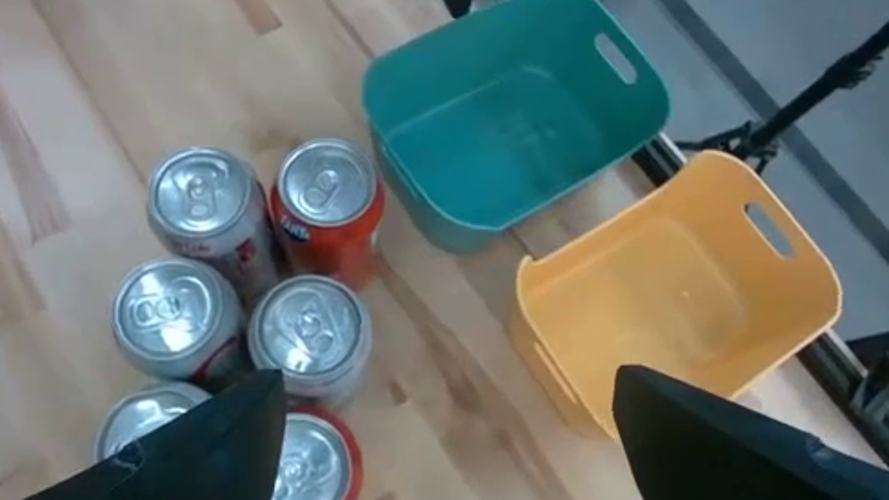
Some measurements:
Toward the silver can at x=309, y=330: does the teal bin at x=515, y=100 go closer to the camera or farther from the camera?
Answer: closer
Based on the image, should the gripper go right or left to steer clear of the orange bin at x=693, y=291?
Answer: left
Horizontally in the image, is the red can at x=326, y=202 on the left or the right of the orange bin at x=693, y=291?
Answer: left
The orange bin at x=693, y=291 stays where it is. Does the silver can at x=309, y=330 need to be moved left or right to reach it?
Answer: right
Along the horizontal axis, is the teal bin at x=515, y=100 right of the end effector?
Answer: yes
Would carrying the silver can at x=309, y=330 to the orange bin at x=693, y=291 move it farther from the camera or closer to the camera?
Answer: farther
